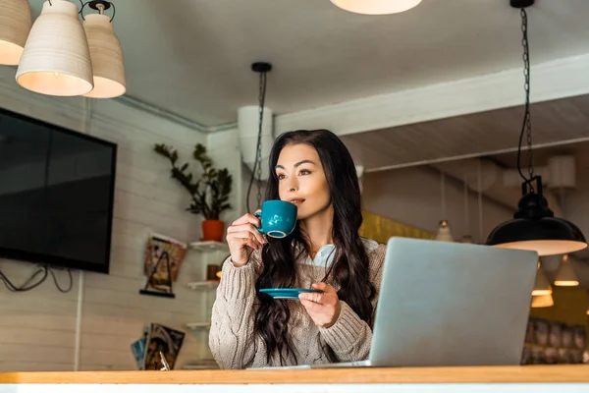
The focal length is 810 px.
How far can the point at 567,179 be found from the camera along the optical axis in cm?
554

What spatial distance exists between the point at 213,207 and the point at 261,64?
118 cm

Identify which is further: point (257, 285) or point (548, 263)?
point (548, 263)

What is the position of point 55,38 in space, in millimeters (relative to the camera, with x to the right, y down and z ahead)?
(-704, -464, 2377)

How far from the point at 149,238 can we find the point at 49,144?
3.27 ft

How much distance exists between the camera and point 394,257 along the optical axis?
122 cm

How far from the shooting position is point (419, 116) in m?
4.55

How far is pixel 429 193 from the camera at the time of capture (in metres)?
6.11

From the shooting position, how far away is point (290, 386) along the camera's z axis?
1.19m

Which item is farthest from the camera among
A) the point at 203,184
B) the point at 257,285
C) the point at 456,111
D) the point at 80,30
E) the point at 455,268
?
the point at 203,184

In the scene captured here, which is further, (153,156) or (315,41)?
(153,156)

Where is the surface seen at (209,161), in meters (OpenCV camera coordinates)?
(-0.56, -0.23, 5.34)

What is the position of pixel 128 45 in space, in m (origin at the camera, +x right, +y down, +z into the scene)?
(-0.82, -0.74, 3.98)

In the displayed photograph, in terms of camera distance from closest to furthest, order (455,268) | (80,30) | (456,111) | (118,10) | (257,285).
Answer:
(455,268) → (257,285) → (80,30) → (118,10) → (456,111)

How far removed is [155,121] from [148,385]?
12.4 feet

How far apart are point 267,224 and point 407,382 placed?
79cm

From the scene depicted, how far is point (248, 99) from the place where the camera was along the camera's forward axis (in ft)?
15.8

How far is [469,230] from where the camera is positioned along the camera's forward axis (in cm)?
613

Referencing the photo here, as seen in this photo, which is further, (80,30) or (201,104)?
(201,104)

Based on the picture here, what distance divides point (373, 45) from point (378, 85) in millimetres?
617

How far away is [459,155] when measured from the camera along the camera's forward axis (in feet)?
16.5

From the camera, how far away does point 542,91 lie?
4.19 metres

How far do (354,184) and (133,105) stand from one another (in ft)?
9.81
